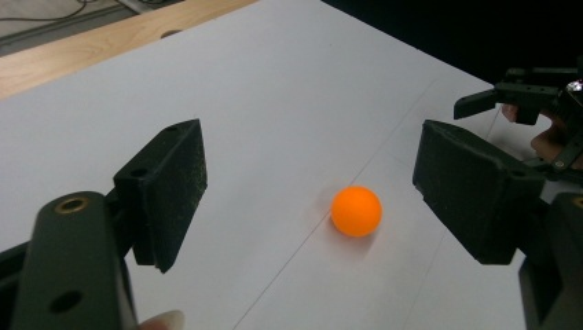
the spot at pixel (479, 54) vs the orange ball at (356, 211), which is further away the spot at pixel (479, 54)
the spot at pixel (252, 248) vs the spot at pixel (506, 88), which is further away the spot at pixel (506, 88)
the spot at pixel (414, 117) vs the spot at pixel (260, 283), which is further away the spot at pixel (414, 117)
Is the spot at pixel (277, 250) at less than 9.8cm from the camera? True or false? false
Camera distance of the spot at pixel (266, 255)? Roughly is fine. about 23cm
